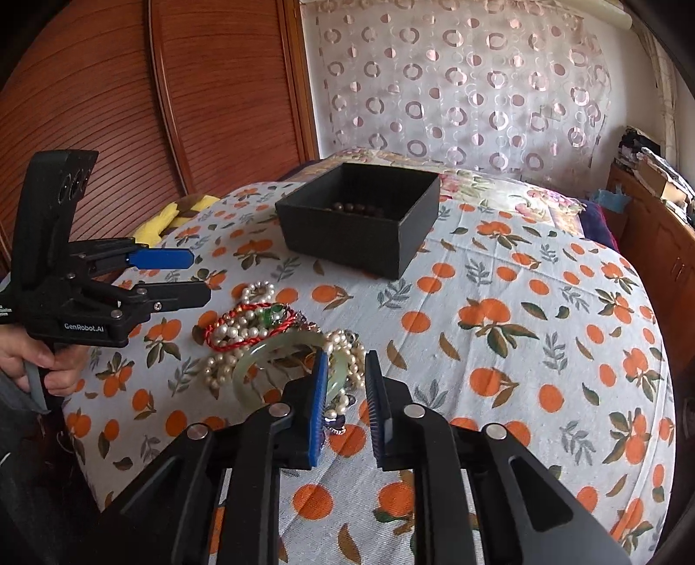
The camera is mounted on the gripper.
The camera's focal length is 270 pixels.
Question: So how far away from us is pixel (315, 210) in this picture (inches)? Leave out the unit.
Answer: 8.6

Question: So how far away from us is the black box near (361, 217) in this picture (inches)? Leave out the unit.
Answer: 7.9

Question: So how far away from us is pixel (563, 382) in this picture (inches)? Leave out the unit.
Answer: 5.3

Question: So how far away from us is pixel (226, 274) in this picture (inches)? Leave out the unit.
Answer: 10.3

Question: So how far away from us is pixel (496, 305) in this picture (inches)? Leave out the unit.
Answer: 7.6

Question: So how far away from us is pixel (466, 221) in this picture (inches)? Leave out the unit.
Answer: 11.3

